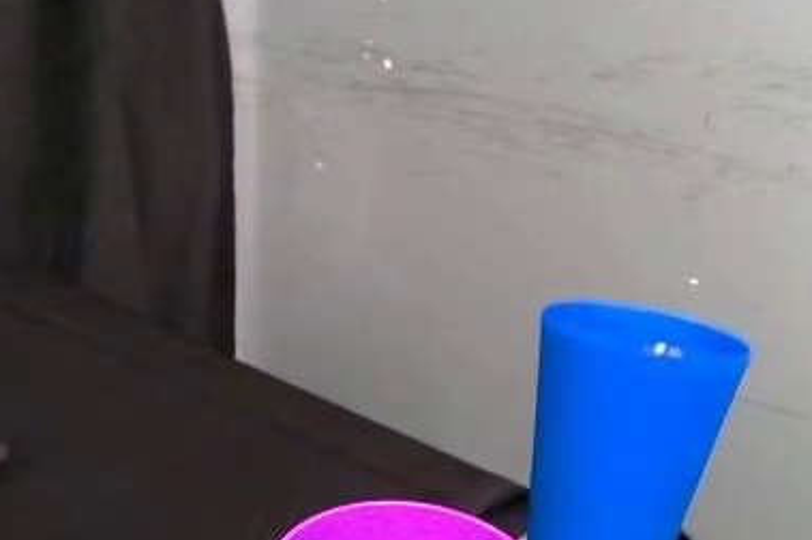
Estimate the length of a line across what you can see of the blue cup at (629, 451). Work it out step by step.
Real size ≈ 5.2 cm
Opposite edges: (536, 414), (701, 480)
Size in the image = √((701 − 536)² + (480 − 414)²) = 178 px
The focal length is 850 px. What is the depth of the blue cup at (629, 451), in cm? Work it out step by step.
Depth = focal length × real size / size in the image = 850 × 5.2 / 178 = 24.8 cm
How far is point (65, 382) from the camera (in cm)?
59.8
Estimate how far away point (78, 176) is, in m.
0.866
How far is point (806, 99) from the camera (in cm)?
59.0
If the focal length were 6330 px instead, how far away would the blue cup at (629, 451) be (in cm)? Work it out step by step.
Depth = focal length × real size / size in the image = 6330 × 5.2 / 178 = 184.9 cm
